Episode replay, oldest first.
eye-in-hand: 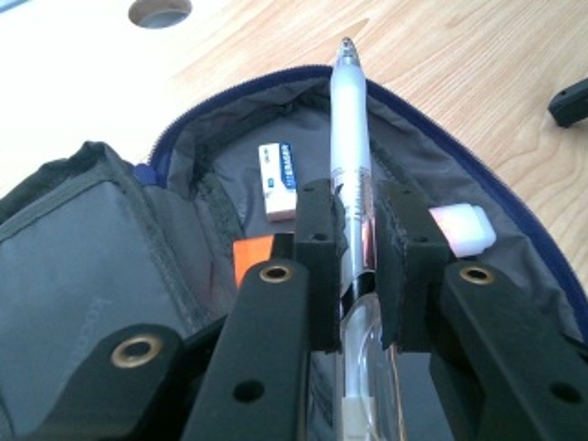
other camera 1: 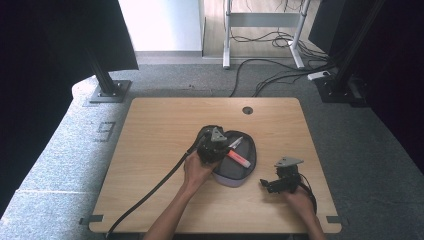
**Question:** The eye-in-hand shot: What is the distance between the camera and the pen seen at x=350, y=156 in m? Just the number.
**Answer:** 0.111

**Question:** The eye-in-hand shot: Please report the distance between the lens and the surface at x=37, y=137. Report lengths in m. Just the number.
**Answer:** 0.262

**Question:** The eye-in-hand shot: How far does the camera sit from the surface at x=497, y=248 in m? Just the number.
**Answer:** 0.186

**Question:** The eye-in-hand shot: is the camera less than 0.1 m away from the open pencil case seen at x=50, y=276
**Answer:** Nope

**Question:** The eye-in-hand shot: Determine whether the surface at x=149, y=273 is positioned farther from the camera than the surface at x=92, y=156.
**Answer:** Nope

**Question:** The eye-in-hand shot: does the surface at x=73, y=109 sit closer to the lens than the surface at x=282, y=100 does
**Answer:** Nope

